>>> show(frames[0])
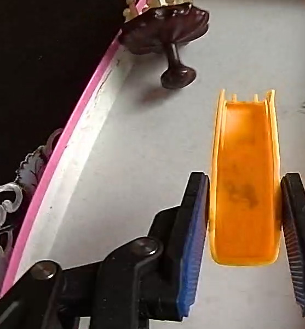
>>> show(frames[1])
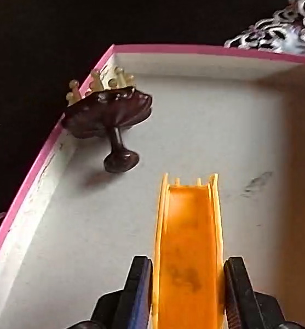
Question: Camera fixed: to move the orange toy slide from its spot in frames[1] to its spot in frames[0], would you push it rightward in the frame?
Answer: yes

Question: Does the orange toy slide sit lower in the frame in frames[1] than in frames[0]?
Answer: yes

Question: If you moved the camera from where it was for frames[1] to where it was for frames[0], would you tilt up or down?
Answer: down

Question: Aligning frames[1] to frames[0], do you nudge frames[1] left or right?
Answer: right

